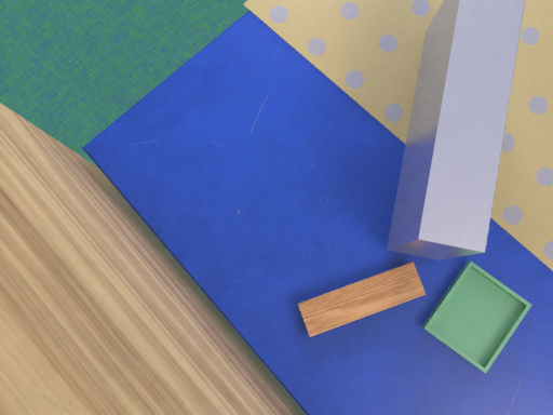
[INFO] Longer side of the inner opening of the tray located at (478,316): 69 mm
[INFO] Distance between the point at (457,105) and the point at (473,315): 213 mm
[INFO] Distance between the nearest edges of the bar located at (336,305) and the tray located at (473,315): 17 mm
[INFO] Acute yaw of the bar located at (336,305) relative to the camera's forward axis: 71 degrees
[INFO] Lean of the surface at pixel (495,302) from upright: 90 degrees
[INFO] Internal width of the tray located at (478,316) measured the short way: 61 mm
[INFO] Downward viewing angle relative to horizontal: 83 degrees
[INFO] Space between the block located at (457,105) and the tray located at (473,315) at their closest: 23 mm
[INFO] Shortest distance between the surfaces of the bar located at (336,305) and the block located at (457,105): 8 mm
